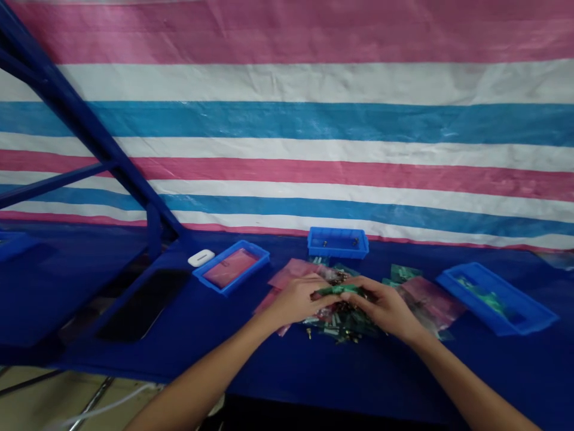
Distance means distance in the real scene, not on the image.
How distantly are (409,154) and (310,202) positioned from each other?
255mm

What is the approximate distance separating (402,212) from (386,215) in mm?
40

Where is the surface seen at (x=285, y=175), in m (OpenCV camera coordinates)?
(-0.002, -0.125, 0.446)

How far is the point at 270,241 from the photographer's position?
0.65 m

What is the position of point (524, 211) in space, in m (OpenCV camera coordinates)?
(0.527, -0.011, 0.392)

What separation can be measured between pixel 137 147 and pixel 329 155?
402 millimetres

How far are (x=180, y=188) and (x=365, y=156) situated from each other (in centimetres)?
45.4

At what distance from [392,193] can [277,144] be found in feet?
1.01

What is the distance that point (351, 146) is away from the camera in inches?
14.72

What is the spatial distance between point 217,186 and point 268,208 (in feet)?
0.49

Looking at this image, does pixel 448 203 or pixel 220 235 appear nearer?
pixel 448 203

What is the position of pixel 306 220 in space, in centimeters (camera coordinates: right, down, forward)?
(5.8, 2.1, 55.3)

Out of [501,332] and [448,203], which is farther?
[448,203]

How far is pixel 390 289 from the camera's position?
0.959 ft

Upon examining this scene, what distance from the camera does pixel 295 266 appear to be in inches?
17.57

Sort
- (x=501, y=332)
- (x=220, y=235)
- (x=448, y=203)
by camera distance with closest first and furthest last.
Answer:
(x=501, y=332), (x=448, y=203), (x=220, y=235)

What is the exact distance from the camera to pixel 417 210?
1.493 feet

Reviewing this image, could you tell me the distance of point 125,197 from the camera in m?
0.54

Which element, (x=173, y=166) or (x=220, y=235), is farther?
(x=220, y=235)

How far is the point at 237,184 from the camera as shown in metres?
0.48

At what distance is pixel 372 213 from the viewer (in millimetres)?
489

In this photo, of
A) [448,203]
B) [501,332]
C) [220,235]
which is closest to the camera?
[501,332]

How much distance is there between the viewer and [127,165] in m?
0.41
